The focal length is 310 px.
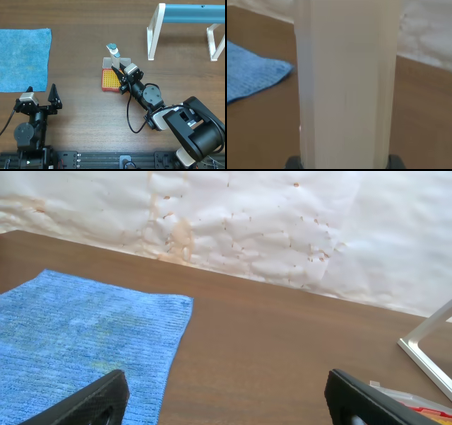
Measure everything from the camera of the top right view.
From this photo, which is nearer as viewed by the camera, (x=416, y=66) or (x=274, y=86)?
(x=274, y=86)

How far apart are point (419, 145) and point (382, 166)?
0.292 metres

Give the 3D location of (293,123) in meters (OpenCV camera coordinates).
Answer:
(-0.057, 0.049, 0.390)

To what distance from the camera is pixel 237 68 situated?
1.703 ft

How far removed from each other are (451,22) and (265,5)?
0.505 m

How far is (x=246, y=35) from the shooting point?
0.682 meters

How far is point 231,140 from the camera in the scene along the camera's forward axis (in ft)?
1.181

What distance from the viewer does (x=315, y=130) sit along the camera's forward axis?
72 millimetres

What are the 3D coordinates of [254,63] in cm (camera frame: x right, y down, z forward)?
(-15.0, -3.8, 54.1)

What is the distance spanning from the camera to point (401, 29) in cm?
56.5

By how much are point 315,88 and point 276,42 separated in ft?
1.945

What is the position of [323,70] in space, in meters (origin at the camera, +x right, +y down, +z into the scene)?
(-0.003, -0.003, 0.066)

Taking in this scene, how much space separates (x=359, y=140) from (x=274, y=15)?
771 mm

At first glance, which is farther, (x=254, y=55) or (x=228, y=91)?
(x=254, y=55)

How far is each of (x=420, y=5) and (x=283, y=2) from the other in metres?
0.373

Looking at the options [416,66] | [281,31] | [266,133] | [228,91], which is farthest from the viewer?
[281,31]

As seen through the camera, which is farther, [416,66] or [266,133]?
[416,66]

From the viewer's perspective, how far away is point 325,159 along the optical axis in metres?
0.074

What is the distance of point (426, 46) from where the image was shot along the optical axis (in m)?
0.542

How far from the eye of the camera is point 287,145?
1.161ft

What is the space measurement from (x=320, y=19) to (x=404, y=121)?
1.146ft

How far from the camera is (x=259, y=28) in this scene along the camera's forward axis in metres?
0.722

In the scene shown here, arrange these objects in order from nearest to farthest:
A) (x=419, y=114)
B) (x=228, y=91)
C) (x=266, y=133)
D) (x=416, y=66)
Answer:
(x=266, y=133) < (x=419, y=114) < (x=228, y=91) < (x=416, y=66)
